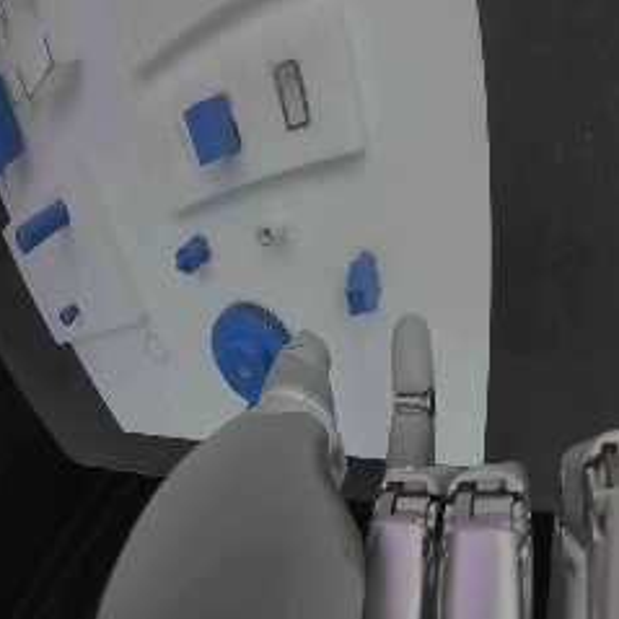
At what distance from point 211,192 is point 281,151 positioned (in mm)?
45

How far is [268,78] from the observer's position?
14.7cm

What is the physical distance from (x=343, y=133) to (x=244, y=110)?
4.6 cm

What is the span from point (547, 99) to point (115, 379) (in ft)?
1.183

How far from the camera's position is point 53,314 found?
0.284 m

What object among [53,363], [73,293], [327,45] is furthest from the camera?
[53,363]

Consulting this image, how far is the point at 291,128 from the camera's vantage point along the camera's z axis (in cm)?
15.3

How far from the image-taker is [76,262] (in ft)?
0.789

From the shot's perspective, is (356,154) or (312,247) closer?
(356,154)

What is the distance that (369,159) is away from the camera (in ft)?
0.505

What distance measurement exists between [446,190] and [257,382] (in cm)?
13.5

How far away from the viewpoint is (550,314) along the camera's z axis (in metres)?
0.149

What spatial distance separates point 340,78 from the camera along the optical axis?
13.7 cm

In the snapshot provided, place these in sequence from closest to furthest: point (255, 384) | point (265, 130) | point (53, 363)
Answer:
point (265, 130) → point (255, 384) → point (53, 363)

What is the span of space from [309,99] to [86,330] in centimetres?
24.3

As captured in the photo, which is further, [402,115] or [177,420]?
[177,420]

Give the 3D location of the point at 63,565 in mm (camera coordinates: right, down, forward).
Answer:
(-769, 548, 780)

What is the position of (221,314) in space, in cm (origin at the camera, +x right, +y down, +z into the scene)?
(-5.5, 0.1, 21.6)

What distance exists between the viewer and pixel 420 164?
5.76 inches

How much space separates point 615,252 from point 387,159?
110 mm

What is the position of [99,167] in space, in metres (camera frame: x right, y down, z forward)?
(-0.137, -0.082, 0.212)

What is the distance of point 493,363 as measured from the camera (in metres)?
0.172

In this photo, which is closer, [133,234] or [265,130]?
[265,130]
